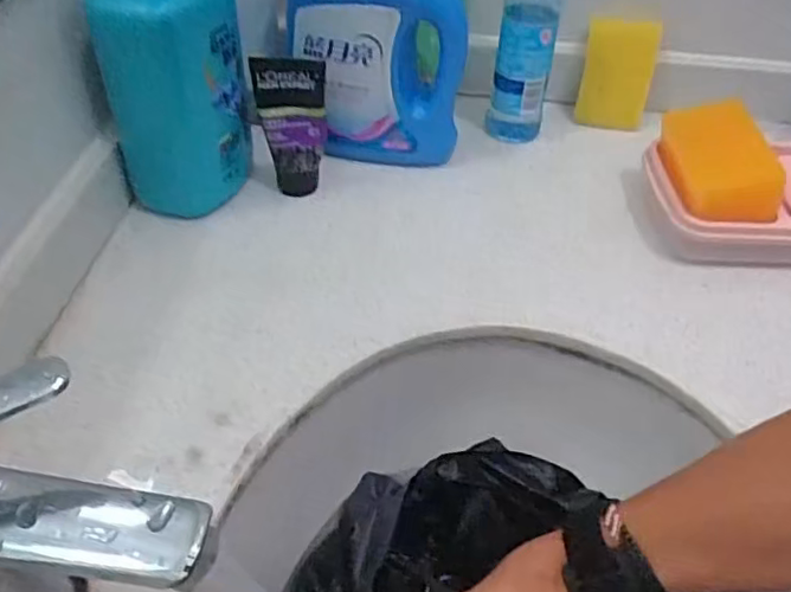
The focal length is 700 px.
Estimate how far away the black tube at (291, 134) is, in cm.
52.8
